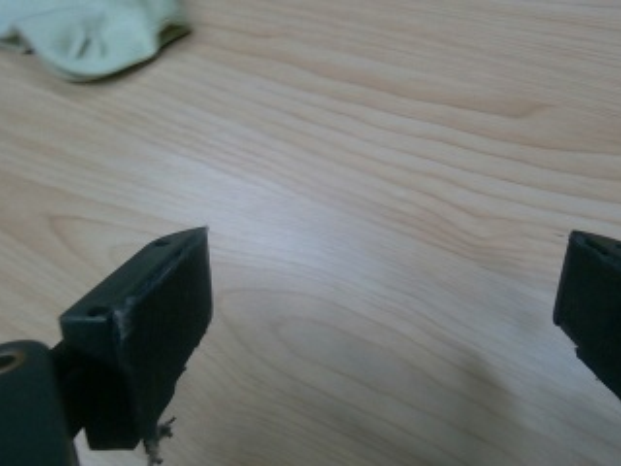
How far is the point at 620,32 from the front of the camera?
191 mm

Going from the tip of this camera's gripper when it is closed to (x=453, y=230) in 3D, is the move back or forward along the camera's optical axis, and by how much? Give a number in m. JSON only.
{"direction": "forward", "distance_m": 0.031}

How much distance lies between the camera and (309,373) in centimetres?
12.2

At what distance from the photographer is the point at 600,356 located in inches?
3.03

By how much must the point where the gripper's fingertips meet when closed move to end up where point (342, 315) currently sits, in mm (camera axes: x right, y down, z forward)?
(-7, 19, 19)

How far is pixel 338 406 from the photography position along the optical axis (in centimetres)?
11.6

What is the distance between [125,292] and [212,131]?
0.408 feet

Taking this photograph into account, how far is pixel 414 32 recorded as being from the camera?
206mm

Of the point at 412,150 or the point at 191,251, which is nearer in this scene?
the point at 191,251

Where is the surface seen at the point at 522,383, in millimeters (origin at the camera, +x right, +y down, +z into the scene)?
(59, 42, 113)

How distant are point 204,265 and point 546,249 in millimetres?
109

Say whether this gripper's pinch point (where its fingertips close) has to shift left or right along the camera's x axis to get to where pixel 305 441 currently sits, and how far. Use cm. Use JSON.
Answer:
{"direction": "left", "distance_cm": 1.8}

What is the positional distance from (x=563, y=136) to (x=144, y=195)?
165 millimetres

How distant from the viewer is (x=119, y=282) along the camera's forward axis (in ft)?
0.235

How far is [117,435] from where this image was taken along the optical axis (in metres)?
0.069

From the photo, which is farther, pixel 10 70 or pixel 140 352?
pixel 10 70

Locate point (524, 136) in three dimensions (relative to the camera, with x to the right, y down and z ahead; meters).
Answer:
(0.086, -0.038, 0.162)

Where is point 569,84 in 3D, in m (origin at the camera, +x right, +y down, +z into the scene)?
(0.113, -0.065, 0.176)

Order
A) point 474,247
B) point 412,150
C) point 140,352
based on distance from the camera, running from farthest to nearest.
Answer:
1. point 412,150
2. point 474,247
3. point 140,352

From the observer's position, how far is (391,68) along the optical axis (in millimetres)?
192

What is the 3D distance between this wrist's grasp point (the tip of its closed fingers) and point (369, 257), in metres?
0.029

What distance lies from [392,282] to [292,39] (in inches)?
5.54

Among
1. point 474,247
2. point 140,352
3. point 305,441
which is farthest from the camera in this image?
point 474,247

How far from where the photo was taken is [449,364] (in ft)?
0.389

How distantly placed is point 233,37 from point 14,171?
0.116 meters
